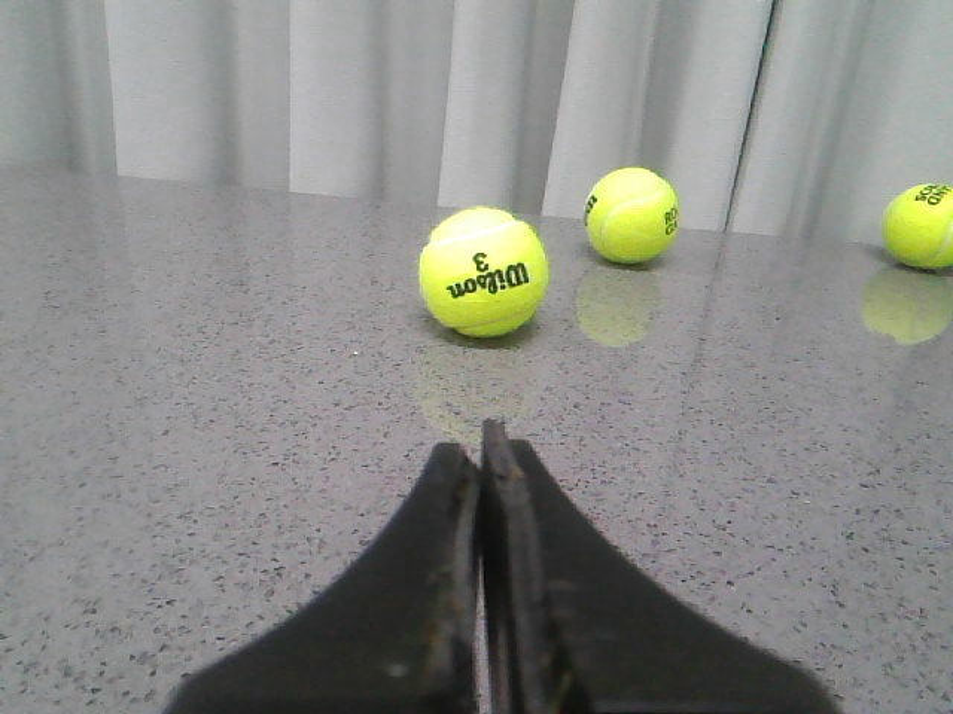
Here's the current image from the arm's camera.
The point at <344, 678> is 117 mm above the countertop.
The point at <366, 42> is 142 mm above the countertop.
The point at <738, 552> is 0 mm above the countertop.
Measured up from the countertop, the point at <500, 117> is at 88 mm.
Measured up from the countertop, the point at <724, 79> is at 129 mm.
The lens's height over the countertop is 165 mm.
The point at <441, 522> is 106 mm above the countertop.
